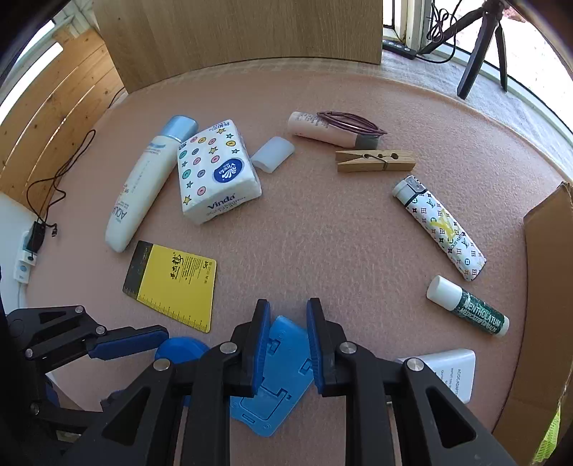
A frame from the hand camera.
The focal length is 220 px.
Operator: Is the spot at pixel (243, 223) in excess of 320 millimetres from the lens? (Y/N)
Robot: N
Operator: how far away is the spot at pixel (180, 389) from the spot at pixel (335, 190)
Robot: around 144 millimetres
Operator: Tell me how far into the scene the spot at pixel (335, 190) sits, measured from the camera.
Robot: around 147 millimetres
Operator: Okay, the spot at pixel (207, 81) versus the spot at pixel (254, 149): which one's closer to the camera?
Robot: the spot at pixel (254, 149)
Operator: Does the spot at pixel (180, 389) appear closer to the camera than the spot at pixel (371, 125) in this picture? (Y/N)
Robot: Y
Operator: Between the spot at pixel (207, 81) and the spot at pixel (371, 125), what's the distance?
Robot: around 253 millimetres
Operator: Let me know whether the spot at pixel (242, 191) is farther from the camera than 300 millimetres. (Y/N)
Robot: N
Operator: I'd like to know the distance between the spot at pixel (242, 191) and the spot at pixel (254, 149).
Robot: around 58 millimetres
